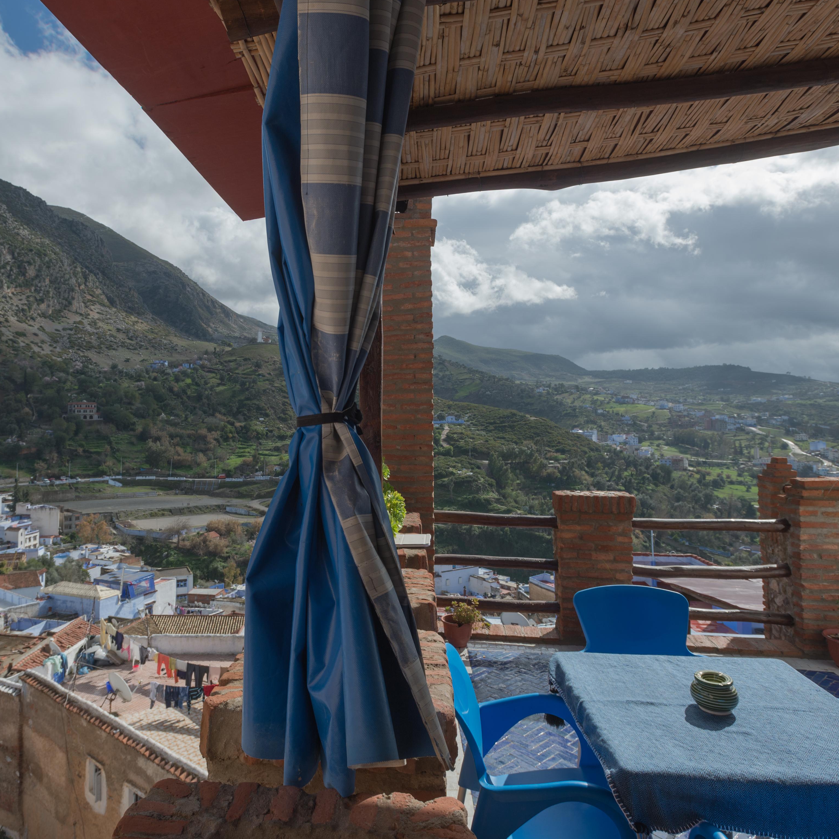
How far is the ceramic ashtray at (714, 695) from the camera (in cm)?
149.4
